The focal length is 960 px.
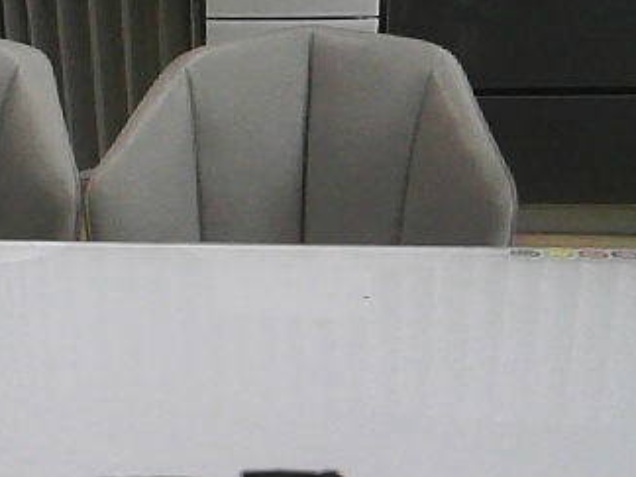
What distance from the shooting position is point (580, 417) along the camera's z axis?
1.904ft

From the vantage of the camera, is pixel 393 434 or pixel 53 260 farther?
pixel 53 260

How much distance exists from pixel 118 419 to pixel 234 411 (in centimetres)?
7.0

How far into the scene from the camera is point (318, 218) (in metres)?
1.141

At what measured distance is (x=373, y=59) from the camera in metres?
1.130

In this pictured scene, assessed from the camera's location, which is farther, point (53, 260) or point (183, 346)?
point (53, 260)

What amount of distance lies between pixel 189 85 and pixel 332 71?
16.8 centimetres

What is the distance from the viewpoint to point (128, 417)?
0.561 metres

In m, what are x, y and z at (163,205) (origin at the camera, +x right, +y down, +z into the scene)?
(-0.177, -0.039, 1.097)

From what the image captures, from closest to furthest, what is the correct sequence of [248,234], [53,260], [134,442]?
[134,442]
[53,260]
[248,234]

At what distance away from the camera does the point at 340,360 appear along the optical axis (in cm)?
64.7

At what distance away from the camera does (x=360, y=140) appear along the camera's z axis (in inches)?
44.07

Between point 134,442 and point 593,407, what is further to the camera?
point 593,407

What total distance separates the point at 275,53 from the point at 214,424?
68.1 centimetres

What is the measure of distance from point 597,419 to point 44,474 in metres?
0.318

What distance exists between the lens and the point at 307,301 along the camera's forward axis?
747 mm

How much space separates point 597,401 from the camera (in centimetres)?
60.0

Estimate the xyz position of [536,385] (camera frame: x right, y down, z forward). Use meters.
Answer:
(0.135, 0.092, 0.616)

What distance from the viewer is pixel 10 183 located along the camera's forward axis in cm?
109.7

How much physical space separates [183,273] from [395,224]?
1.197 feet

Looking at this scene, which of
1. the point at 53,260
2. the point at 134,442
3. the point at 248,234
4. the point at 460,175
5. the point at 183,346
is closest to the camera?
the point at 134,442

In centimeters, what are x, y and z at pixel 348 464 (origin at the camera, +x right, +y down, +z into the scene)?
(1.6, 12.2, 51.8)

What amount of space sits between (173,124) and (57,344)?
49.3cm
